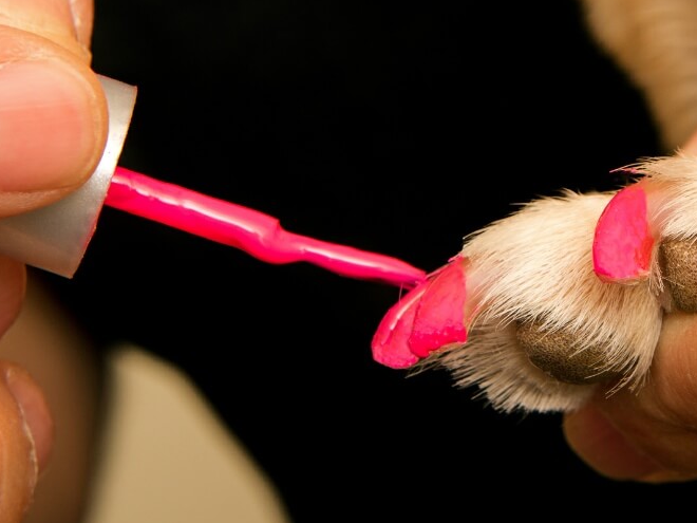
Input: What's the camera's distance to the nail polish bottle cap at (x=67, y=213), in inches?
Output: 4.3 inches
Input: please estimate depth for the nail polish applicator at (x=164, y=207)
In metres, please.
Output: 0.113 metres
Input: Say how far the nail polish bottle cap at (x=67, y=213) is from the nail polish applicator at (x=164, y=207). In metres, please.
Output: 0.008 metres
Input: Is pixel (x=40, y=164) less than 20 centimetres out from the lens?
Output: yes
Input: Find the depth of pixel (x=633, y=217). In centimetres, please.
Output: 11.7 centimetres
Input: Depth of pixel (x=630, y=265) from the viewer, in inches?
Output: 4.6 inches
